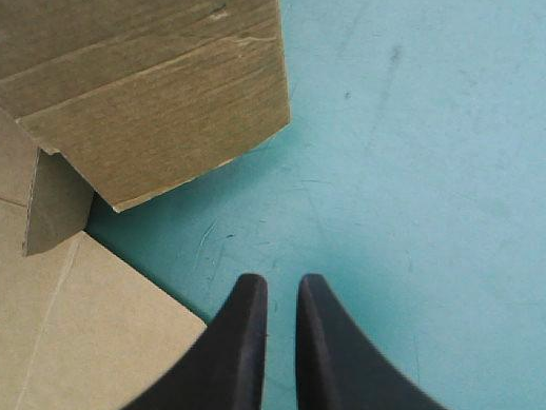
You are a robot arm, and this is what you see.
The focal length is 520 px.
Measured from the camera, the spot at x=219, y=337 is 9.0 cm away.
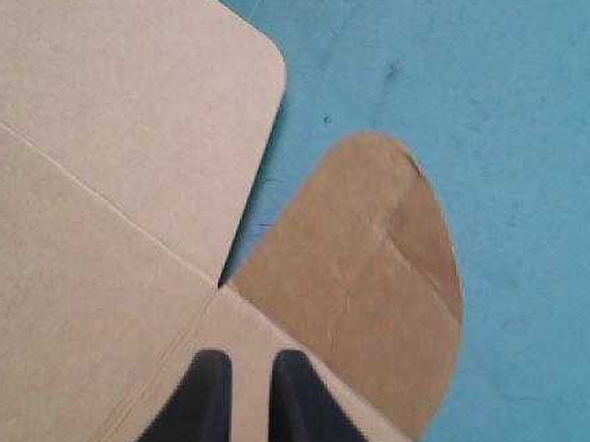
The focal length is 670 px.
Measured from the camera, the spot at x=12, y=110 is 29.5 cm away.
